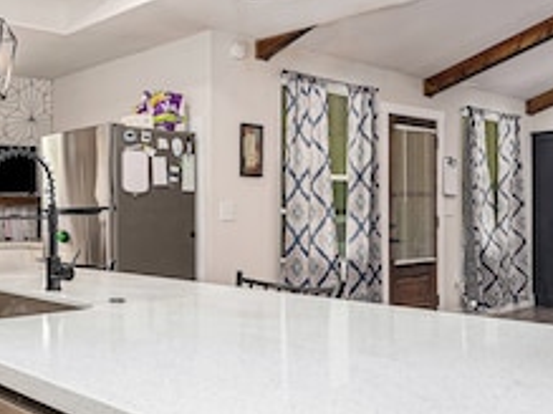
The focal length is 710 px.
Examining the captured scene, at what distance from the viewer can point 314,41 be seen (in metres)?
5.94

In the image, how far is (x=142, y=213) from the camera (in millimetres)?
4584

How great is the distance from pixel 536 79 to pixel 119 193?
5.72m

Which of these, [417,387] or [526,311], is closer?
[417,387]

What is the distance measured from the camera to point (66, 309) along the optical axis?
1.88 metres

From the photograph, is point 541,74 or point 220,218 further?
point 541,74

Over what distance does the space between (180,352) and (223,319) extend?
16.2 inches

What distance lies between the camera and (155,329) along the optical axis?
1502mm

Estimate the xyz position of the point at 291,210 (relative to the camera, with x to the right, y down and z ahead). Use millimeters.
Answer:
(65, 31, 5760)

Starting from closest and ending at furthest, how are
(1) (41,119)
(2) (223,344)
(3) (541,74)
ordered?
(2) (223,344), (1) (41,119), (3) (541,74)

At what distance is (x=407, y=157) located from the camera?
7411mm

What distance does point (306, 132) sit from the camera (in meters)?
5.95

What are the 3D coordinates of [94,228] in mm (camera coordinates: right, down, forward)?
(-1187, 142, 4484)

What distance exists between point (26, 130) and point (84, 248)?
6.45 ft

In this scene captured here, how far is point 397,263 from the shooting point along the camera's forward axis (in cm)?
714

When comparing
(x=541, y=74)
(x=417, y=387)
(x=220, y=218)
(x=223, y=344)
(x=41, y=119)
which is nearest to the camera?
(x=417, y=387)

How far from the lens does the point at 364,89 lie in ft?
22.1

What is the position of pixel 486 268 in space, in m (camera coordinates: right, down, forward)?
(2.02, 0.64, 8.21)

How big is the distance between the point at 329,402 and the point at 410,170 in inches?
258

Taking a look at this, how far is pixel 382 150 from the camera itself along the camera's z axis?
698 centimetres

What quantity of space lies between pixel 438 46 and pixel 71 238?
3.85m

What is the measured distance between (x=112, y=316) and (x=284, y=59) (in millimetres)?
4388
